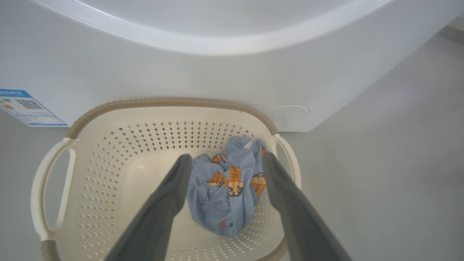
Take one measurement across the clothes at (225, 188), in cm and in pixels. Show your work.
Real size ~ 16.5 cm
Edge pixels: (219, 234), (234, 136)
Size in the image = sqrt((234 - 219)**2 + (234 - 136)**2) = 99 px
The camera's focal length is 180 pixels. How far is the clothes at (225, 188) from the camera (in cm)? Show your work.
Depth = focal length * real size / size in the image = 180 * 16.5 / 99 = 30.0 cm
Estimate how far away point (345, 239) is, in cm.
35.6
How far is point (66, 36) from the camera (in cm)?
15.9
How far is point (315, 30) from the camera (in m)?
0.19
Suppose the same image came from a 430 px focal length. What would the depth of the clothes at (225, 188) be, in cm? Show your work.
Depth = focal length * real size / size in the image = 430 * 16.5 / 99 = 71.7 cm
